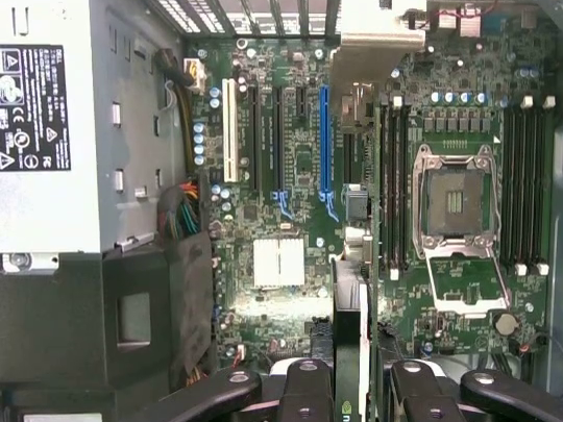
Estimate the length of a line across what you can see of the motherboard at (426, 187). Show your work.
True size ≈ 30.7 cm
Edge pixels: (210, 202), (549, 179)
Apparent size = √((549 - 210)² + (202 - 179)²) = 340 px
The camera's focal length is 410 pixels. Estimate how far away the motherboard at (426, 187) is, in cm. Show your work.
Depth = focal length × true size / apparent size = 410 × 30.7 / 340 = 37.0 cm
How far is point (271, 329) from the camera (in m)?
0.374
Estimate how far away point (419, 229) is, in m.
0.369
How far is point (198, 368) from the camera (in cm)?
32.2
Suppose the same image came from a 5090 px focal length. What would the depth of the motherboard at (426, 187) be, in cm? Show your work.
Depth = focal length × true size / apparent size = 5090 × 30.7 / 340 = 459.6 cm
